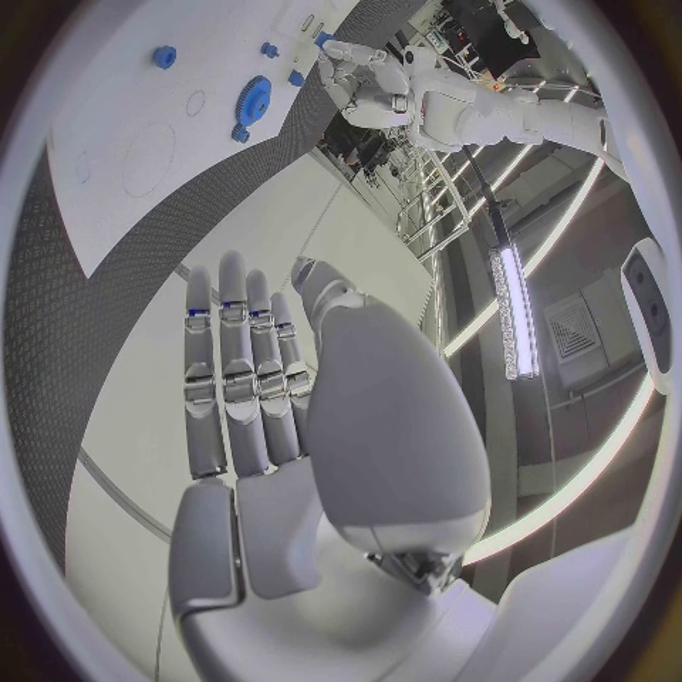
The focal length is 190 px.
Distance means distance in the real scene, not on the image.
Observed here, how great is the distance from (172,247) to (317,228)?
1.162 metres

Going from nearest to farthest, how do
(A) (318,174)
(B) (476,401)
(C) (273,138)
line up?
(C) (273,138), (A) (318,174), (B) (476,401)

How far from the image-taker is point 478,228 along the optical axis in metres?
2.484

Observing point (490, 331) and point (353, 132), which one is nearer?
point (353, 132)

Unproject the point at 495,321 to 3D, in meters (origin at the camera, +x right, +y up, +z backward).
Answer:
(2.136, 0.209, -2.046)

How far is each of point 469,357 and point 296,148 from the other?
2.824 m

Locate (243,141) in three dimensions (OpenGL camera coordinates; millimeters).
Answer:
(-133, 235, -207)

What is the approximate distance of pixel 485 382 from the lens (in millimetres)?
2043

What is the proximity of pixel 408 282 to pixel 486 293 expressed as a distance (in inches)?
68.81

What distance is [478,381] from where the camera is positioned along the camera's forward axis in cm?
213.9

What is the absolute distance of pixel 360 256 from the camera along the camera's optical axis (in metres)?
1.354

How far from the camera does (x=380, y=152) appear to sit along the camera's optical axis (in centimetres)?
162.8

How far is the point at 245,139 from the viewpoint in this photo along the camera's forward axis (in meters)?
0.206

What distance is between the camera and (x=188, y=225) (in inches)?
9.69

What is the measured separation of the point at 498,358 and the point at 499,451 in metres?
0.920

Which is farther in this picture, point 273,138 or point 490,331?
point 490,331

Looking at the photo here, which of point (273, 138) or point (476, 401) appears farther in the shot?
point (476, 401)

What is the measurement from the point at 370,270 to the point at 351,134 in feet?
4.026

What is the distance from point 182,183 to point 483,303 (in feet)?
10.142

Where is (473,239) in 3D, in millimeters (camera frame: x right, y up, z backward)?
(2305, 1353, -2543)

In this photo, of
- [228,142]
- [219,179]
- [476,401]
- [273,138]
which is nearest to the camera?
[228,142]

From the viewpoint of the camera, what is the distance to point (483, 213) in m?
2.373

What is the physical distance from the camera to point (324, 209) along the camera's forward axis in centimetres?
125.2
